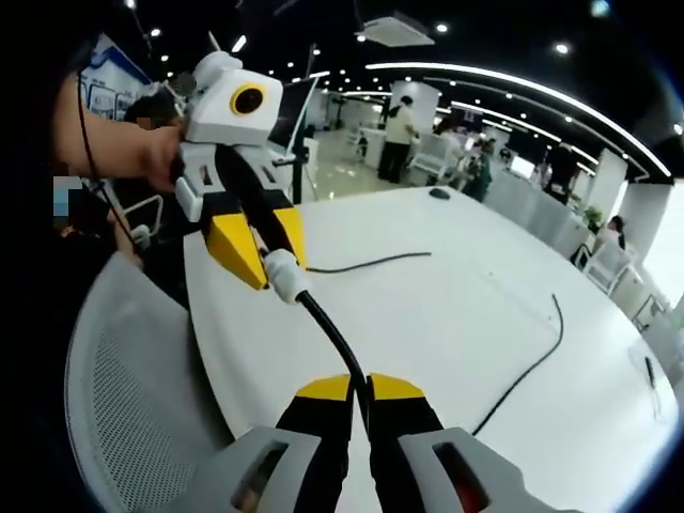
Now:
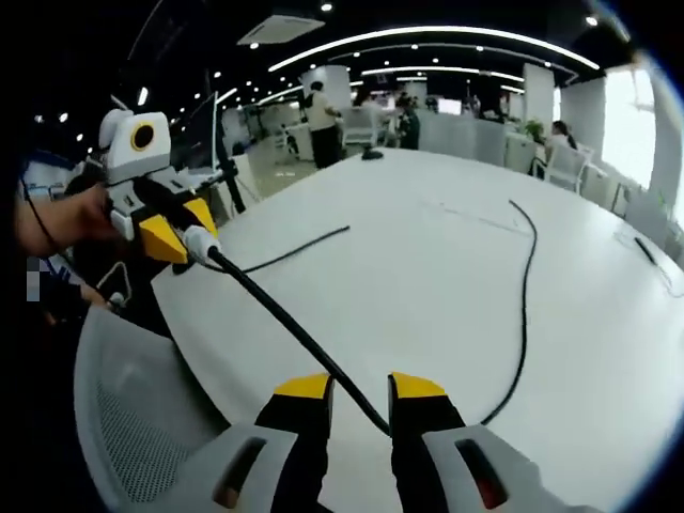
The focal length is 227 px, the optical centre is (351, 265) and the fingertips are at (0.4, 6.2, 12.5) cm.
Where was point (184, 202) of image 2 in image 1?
[275, 208]
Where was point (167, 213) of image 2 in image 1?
[250, 214]
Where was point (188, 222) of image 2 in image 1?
[277, 243]
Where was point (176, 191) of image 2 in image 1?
[267, 187]
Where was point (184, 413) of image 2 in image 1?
[181, 394]
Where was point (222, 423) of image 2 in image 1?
[220, 419]
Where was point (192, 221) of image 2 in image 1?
[282, 243]
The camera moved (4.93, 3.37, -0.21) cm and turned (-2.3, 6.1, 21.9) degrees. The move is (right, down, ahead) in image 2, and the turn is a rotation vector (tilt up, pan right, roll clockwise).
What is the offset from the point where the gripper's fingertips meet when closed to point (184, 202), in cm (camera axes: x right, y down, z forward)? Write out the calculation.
Same point in image 1: (275, 208)
Lens distortion: too large to triangulate
Depth: about 14.6 cm
Right of the camera: about -14.0 cm
Down from the camera: about -5.3 cm
From the fingertips = (right, down, depth) - fingertips = (-14.0, -5.3, 14.6) - (0.4, 6.2, 12.5) = (-14.4, -11.5, 2.1) cm
Between the fingers? no
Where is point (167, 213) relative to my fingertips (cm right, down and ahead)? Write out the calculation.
Same point in image 1: (250, 214)
Lens distortion: too large to triangulate
Depth: about 14.8 cm
Right of the camera: about -16.4 cm
Down from the camera: about -4.7 cm
From the fingertips = (right, down, depth) - fingertips = (-16.4, -4.7, 14.8) - (0.4, 6.2, 12.5) = (-16.8, -10.9, 2.3) cm
Between the fingers? no
